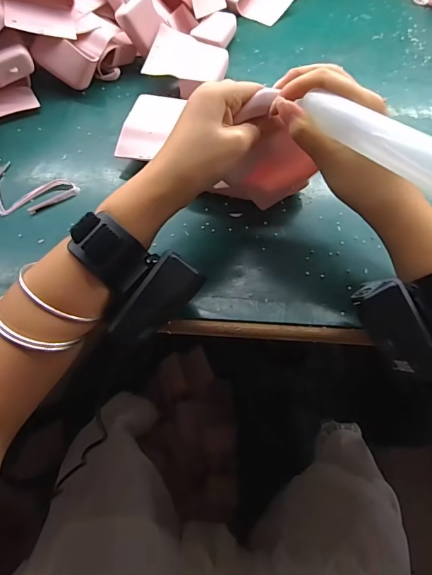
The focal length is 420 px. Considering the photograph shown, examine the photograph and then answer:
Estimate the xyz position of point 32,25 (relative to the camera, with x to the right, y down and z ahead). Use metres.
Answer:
(-0.191, -0.273, 0.396)

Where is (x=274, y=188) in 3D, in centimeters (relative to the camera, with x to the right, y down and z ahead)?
(4.9, -8.7, 34.7)

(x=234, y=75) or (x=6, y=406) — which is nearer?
(x=6, y=406)

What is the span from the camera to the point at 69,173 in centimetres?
38.2

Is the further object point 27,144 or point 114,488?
point 114,488

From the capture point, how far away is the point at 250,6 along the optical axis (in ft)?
1.693

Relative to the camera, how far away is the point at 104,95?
1.447 ft

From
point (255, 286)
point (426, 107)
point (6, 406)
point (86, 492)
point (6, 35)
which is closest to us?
point (6, 406)

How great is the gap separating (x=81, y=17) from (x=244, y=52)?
19.5cm

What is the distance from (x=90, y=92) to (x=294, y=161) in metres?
0.261

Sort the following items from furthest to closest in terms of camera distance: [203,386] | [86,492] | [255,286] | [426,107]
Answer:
[203,386] > [86,492] > [426,107] > [255,286]

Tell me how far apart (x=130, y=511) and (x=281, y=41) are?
0.592 meters

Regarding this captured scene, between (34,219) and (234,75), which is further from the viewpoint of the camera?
(234,75)

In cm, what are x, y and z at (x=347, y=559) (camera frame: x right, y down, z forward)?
(13.4, 27.4, 46.7)

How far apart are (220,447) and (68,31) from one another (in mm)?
621

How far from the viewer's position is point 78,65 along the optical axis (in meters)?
0.412

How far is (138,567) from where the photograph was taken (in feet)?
1.532

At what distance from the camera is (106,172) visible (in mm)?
385

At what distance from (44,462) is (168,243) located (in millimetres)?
477

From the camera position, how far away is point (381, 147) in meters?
0.244

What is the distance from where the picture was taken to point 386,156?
0.243 m

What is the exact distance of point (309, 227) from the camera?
360 mm

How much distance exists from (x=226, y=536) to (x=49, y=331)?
432 mm
